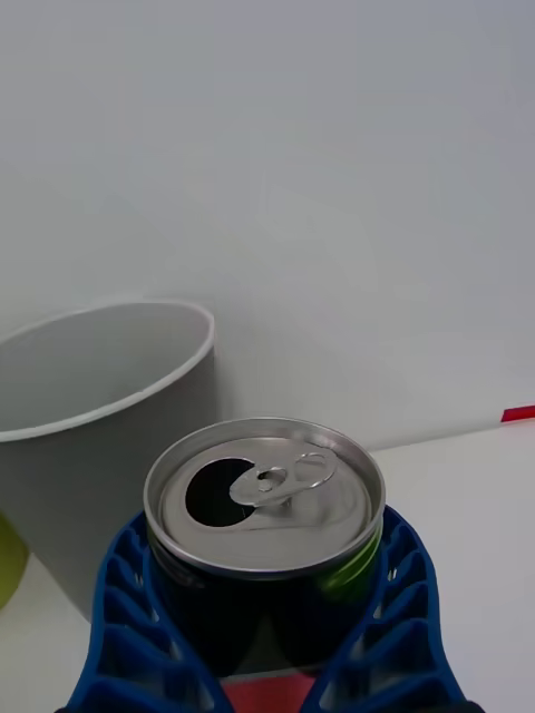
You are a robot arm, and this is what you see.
(1) Tell me the distance between the point at [515, 35] and the gray bin seen at [100, 446]. I need it in meters.
Solution: 0.439
(2) For this image, determine the depth of the gray bin seen at [100, 446]. I need it in meters.
Solution: 0.255
(3) How much farther from the viewer is the point at [399, 342] than the point at [310, 223], in meters?
Solution: 0.067
(4) Give me the depth of the point at [449, 119]. I need it in meters.
Solution: 0.370
(5) Which one is closer up, the point at [173, 119] or the point at [237, 323]?
Solution: point at [173, 119]
(6) Please tell me the depth of the point at [350, 86] as seen from the camera. I need it in meters.
Solution: 0.350
(7) What's the depth of the point at [515, 35] in this frame, in meters?
Solution: 0.347
(8) Straight-line distance, the point at [350, 86] to the point at [449, 119], in meters?
Solution: 0.092
